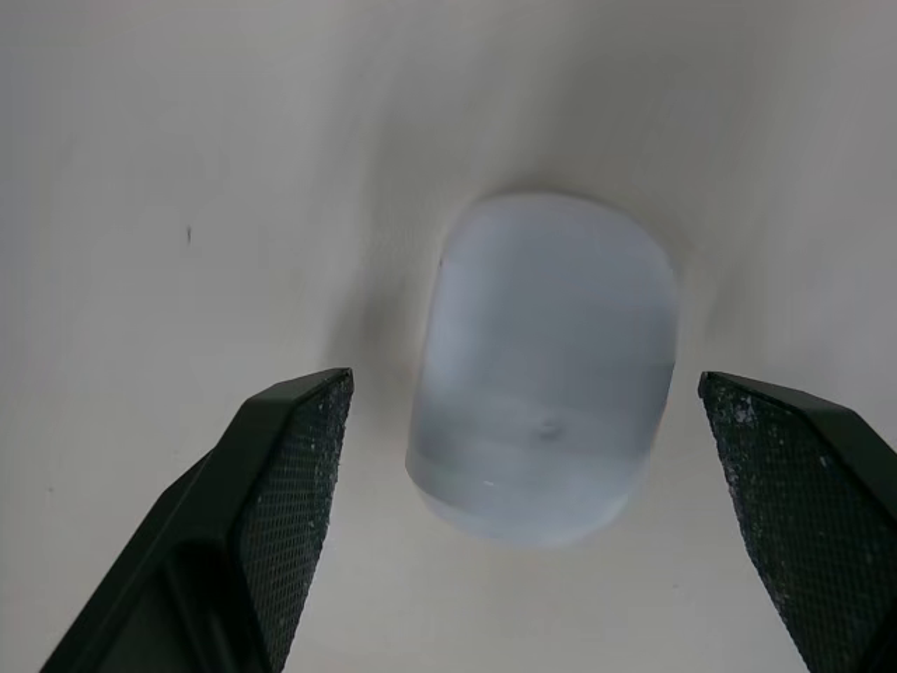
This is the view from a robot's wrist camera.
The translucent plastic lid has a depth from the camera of 86 millimetres.
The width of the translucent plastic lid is 42 millimetres.
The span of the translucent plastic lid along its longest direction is 60 millimetres.
